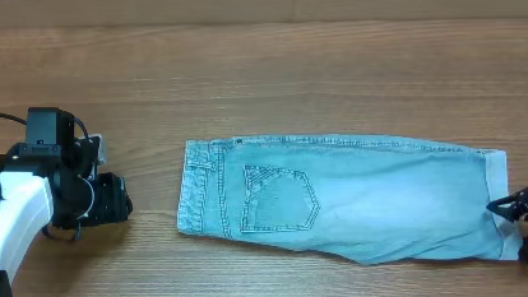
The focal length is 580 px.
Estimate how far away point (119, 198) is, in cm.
82.0
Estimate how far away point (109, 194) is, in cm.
80.3
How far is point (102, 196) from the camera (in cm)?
80.5
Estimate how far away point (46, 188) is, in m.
0.61
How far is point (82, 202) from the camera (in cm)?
76.5
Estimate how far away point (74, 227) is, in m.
0.85
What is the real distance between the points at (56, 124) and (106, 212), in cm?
14.7
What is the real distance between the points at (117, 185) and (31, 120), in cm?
16.7
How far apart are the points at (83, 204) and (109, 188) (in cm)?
5.0
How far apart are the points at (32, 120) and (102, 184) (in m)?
0.14
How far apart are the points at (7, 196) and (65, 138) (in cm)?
17.7
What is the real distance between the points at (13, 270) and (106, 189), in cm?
28.6
